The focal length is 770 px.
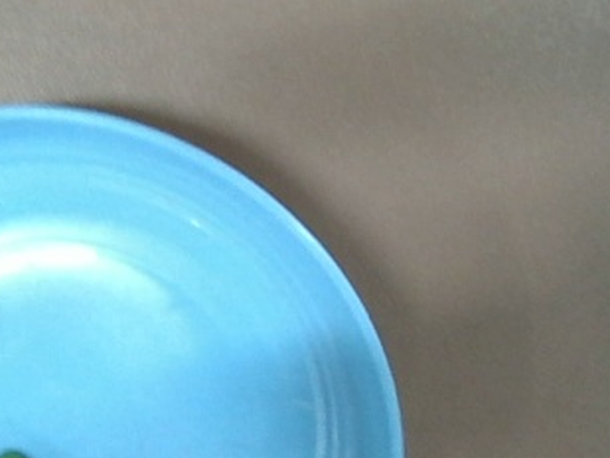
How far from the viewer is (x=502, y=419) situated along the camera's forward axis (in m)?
0.23

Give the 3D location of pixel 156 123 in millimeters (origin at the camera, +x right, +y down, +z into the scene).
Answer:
(-42, -29, 216)

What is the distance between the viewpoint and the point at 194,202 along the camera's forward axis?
8.11 inches

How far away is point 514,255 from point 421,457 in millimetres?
66

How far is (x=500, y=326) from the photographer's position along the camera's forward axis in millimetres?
229

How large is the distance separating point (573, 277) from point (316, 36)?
0.323ft

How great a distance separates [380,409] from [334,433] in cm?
2.0

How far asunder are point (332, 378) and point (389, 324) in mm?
25

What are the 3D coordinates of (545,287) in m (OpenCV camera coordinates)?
(0.067, 0.017, 0.227)

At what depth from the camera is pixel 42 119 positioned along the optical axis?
0.19 metres

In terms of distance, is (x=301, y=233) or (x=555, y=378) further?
(x=555, y=378)

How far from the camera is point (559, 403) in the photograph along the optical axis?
233 millimetres

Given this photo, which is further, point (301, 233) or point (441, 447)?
point (441, 447)

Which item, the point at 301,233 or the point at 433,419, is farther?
the point at 433,419

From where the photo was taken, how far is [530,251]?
0.23m

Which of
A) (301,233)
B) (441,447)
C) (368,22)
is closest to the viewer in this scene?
(301,233)

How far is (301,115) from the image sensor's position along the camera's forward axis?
0.711 feet

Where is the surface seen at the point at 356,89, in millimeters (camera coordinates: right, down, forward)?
(13, -37, 216)

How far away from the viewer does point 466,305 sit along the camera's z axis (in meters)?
0.23

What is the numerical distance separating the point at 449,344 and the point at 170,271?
0.08m

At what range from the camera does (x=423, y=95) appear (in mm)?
217

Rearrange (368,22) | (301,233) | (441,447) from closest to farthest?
(301,233), (368,22), (441,447)

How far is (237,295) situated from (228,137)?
0.04m
